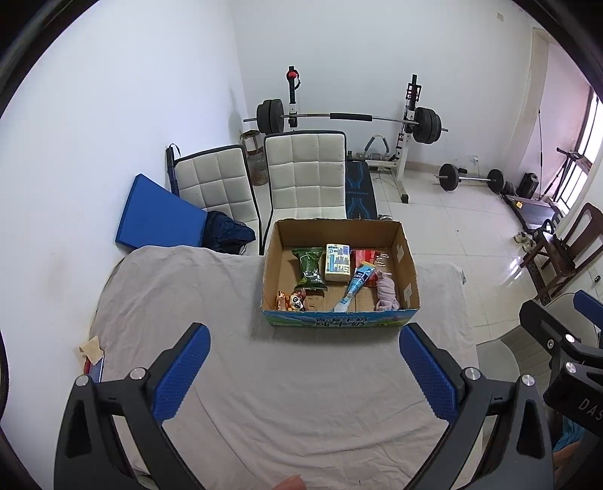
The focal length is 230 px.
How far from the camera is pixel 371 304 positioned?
537 mm

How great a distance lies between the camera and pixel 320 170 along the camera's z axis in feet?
3.569

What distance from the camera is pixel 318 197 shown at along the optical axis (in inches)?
47.18

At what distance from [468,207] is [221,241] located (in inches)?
87.53

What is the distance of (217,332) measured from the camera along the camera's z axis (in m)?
0.516

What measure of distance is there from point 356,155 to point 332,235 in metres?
1.760

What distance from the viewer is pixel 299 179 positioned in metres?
1.132

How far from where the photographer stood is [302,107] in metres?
1.798

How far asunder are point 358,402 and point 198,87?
1.663m

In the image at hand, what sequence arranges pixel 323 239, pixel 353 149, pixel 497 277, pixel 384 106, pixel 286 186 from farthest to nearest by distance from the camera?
pixel 353 149 > pixel 384 106 > pixel 497 277 > pixel 286 186 > pixel 323 239

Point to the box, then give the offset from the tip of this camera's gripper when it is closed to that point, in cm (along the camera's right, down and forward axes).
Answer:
[339, 320], offset (7.5, 9.8, 33.3)

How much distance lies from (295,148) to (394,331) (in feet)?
2.947

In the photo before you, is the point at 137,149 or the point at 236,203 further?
the point at 236,203

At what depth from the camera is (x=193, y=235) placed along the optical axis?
964mm

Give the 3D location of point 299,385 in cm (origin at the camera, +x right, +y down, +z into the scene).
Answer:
(-0.8, 27.6, 44.0)

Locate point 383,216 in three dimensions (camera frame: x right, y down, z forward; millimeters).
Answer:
(592, -289, 1618)

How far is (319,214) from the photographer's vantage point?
1.208 m

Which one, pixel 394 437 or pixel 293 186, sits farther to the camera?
pixel 293 186
